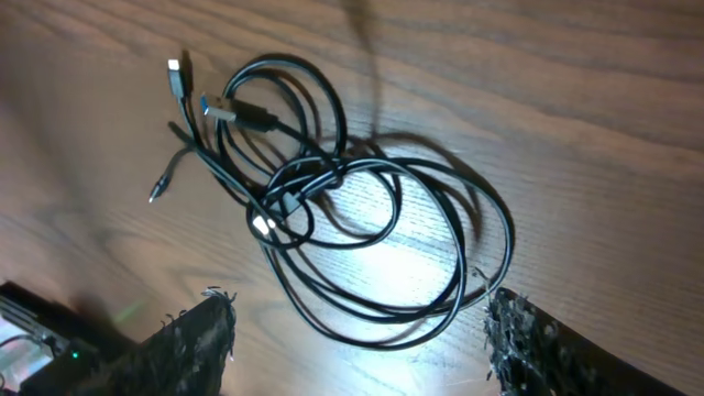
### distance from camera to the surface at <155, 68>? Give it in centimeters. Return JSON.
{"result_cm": 28.1}

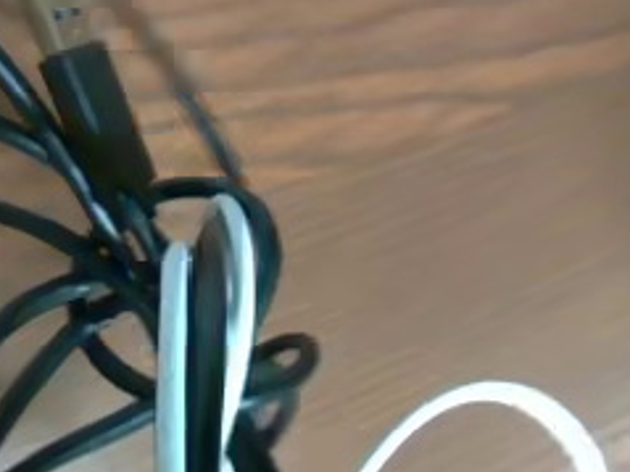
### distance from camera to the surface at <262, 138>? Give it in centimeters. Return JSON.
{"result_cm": 33.9}

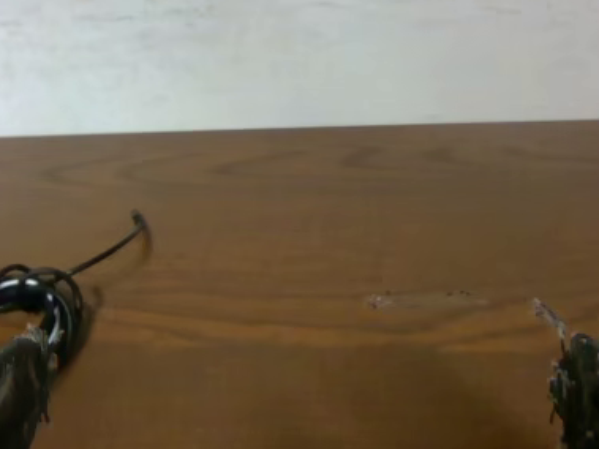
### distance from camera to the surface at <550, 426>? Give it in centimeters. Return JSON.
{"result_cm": 27.3}

